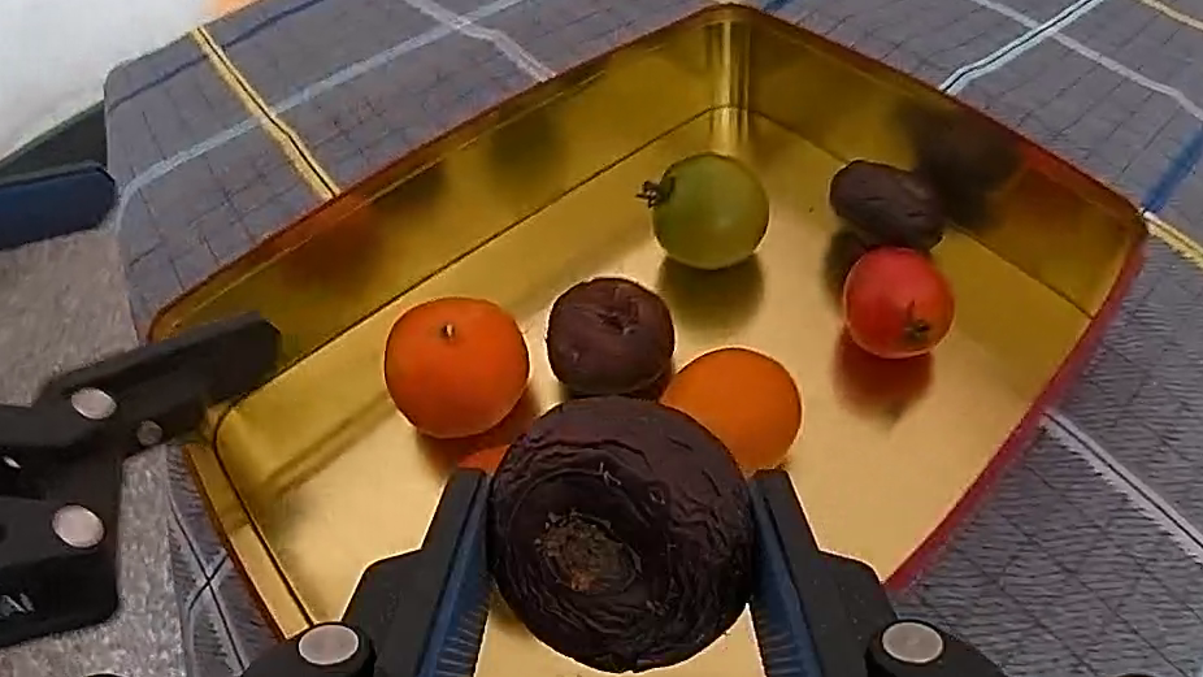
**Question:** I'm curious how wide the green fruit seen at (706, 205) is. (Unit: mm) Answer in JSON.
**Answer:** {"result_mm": 35}

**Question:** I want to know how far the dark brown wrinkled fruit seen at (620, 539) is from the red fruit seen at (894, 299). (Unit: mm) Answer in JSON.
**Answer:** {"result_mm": 133}

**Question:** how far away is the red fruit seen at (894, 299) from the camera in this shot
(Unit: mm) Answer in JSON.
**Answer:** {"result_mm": 208}

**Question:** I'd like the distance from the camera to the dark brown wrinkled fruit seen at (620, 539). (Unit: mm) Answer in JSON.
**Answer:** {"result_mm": 102}

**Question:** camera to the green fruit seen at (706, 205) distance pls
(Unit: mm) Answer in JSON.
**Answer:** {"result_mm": 235}

